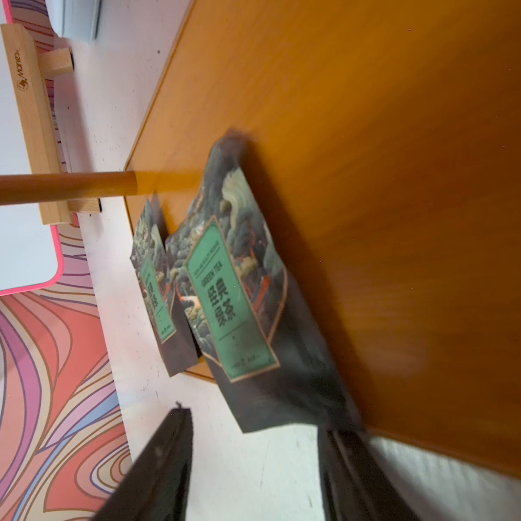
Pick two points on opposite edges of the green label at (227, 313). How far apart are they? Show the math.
True size ≈ 5.0 cm
Edge pixels: (197, 243), (253, 373)
Size in the image = √((253 - 197)² + (373 - 243)²) = 142 px
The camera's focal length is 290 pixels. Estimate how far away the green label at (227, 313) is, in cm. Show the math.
Depth = focal length × true size / size in the image = 290 × 5.0 / 142 = 10.2 cm
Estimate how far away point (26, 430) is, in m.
0.52
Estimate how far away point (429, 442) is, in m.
0.06
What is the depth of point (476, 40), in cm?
4.4
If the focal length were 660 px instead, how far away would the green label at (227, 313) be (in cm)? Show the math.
Depth = focal length × true size / size in the image = 660 × 5.0 / 142 = 23.2 cm
